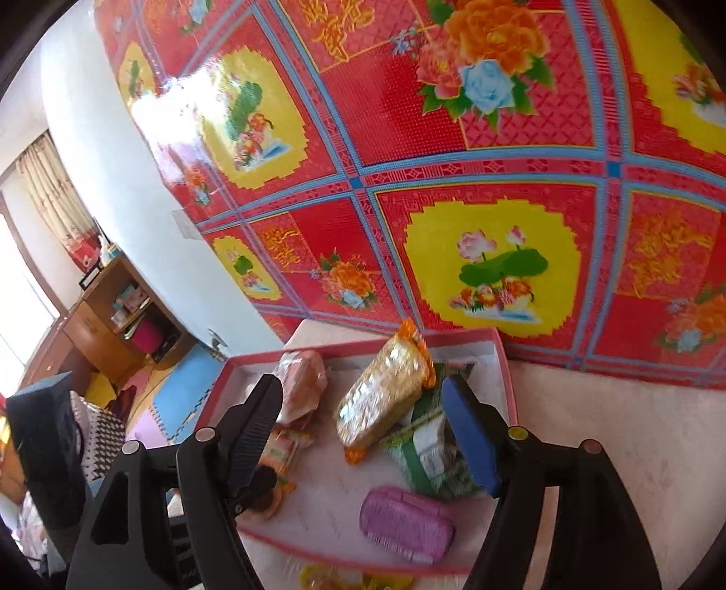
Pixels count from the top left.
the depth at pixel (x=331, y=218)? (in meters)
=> 0.197
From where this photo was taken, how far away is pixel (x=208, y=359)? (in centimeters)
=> 140.5
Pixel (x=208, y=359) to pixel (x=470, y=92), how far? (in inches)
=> 65.8
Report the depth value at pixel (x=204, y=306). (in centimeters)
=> 68.0
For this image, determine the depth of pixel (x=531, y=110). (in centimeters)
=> 8.2
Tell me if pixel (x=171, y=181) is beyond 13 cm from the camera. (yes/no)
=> yes
